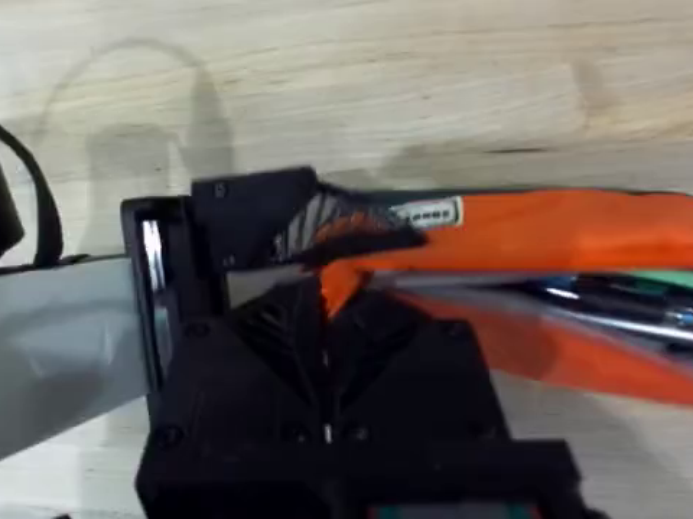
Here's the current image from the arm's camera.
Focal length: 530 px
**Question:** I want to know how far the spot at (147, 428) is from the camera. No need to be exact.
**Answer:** ~349 millimeters

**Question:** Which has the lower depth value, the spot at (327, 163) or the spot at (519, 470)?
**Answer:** the spot at (519, 470)

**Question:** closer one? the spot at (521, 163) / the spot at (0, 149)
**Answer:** the spot at (521, 163)

